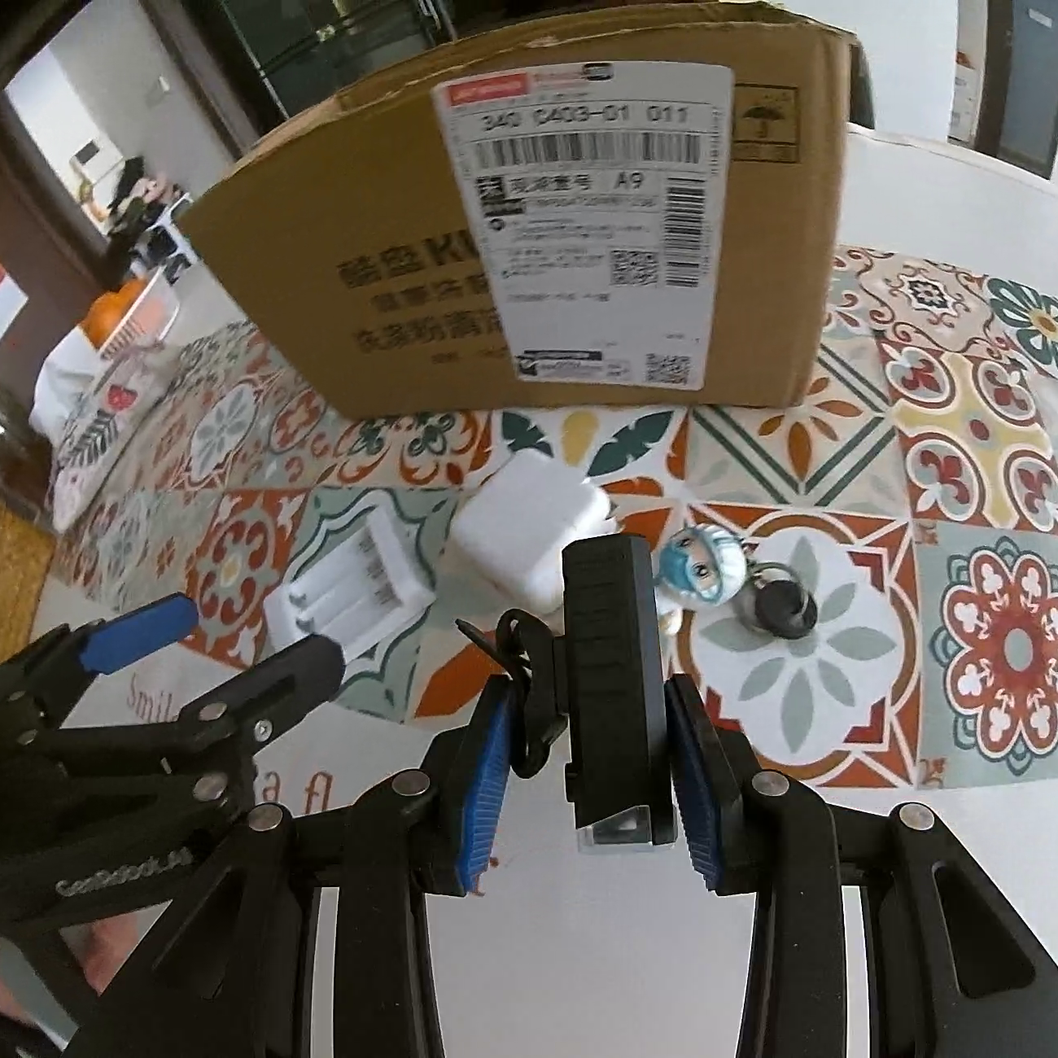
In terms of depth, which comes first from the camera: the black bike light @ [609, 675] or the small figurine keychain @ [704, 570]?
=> The black bike light
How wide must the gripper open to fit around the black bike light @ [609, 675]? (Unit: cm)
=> 2.0 cm
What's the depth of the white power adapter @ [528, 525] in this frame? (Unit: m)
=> 0.161 m
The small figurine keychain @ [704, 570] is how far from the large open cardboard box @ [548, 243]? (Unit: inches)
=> 4.4 in
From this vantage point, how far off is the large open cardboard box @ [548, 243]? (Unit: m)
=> 0.131 m
